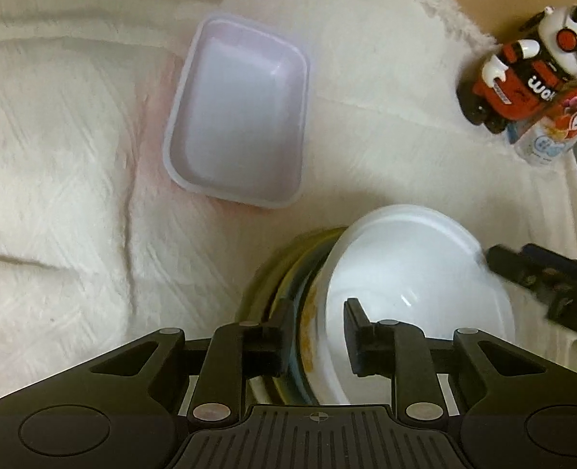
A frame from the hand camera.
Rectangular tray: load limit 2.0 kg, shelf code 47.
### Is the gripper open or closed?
The gripper is open.

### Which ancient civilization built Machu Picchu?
The Inca

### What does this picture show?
A black gripper is over a stack of bowls with a white one on top, near a pale rectangular tray and some colorful objects on a cream-colored fabric surface.

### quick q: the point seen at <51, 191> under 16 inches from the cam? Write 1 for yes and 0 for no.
1

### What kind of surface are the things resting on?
They are on a soft, cream-colored fabric surface.

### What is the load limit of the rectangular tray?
2.0 kg

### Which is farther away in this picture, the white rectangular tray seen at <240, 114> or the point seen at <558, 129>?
The point seen at <558, 129>.

